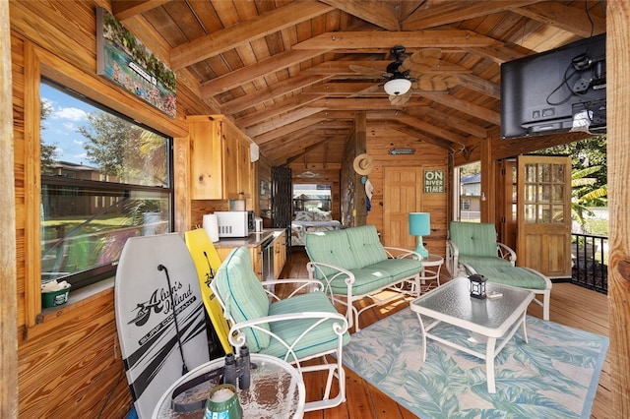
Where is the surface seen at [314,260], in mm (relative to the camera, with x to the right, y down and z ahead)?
(-5, 563, 3027)

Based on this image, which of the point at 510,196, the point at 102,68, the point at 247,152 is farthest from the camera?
the point at 510,196

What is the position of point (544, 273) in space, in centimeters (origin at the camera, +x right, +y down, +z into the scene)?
(375, 105, 445)

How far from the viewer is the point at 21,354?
1035 millimetres

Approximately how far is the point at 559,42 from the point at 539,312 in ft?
9.52

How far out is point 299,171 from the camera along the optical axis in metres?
8.41

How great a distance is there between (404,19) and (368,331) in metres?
3.12

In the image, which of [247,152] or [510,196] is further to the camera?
[510,196]

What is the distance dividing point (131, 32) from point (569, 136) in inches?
194

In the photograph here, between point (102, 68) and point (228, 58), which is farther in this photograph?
point (228, 58)

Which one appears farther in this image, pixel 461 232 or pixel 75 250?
pixel 461 232

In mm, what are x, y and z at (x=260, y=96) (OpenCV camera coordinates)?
(-722, -1490, 3600)

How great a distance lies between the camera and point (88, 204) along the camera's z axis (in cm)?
158

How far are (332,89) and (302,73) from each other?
0.82 meters

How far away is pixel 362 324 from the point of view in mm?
2924

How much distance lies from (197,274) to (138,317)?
0.66 metres

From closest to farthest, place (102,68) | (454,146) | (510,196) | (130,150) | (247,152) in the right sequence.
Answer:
(102,68), (130,150), (247,152), (510,196), (454,146)

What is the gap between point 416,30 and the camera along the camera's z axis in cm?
276

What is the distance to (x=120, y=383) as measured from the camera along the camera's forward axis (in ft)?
5.37

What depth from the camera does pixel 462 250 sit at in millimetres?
4148

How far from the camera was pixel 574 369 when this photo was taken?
2.09 m

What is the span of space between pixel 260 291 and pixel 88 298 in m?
0.98

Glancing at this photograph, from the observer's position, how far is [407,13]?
2.63 m
